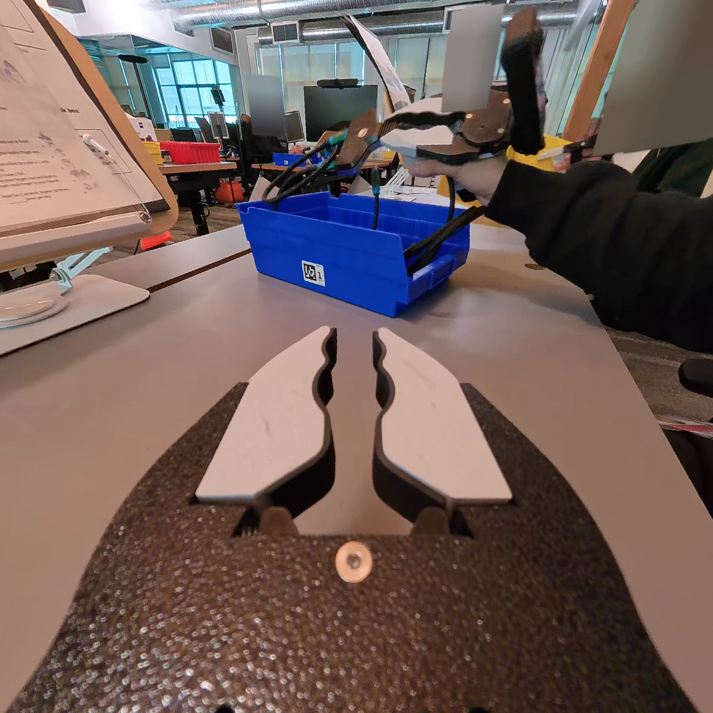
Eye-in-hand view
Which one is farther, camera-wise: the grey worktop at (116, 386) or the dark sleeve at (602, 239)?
the dark sleeve
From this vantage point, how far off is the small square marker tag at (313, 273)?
41.9 cm
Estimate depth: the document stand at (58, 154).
29.6 cm
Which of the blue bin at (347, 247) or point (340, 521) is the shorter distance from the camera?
point (340, 521)
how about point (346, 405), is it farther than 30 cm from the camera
no
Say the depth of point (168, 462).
6.9 cm
